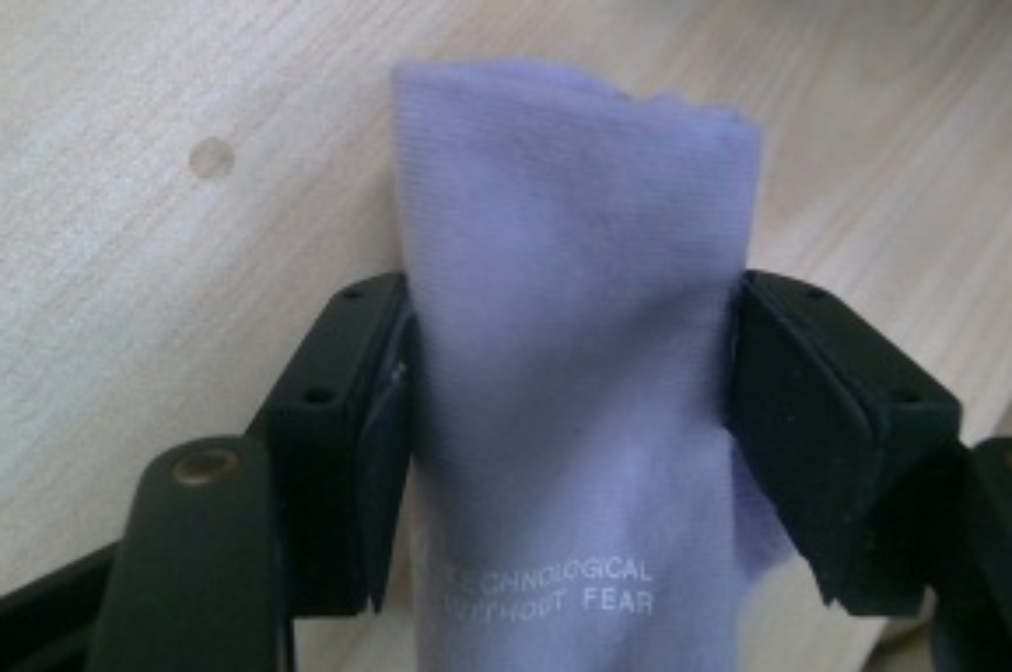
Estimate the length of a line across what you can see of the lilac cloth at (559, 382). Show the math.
Actual span ≈ 3.7 cm
Edges: (421, 388), (725, 377)
Apparent span = sqrt((725 - 421)^2 + (388 - 377)^2) = 304 px
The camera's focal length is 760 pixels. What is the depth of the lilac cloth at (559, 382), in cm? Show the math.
Depth = focal length * actual span / apparent span = 760 * 3.7 / 304 = 9.2 cm
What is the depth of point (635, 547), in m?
0.090
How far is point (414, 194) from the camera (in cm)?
8.6
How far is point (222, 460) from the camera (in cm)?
6.5
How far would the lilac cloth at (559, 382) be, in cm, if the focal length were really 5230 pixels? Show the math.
Depth = focal length * actual span / apparent span = 5230 * 3.7 / 304 = 63.7 cm
